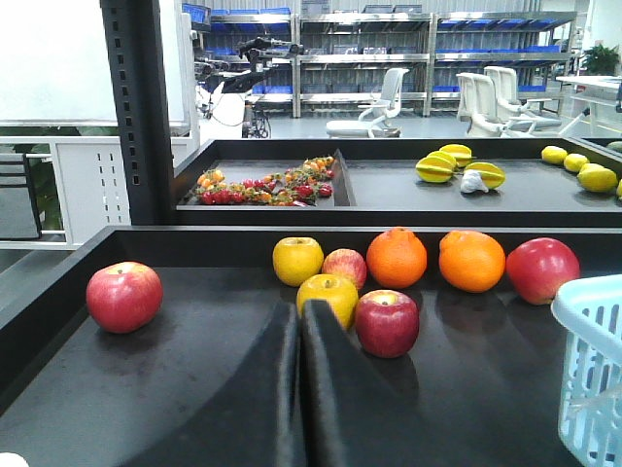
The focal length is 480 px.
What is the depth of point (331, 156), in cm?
158.9
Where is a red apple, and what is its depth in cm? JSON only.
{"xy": [542, 263], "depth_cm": 67.7}
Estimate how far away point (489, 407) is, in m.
0.512
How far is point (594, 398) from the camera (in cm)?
37.8
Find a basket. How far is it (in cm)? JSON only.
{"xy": [601, 420], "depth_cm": 38.8}
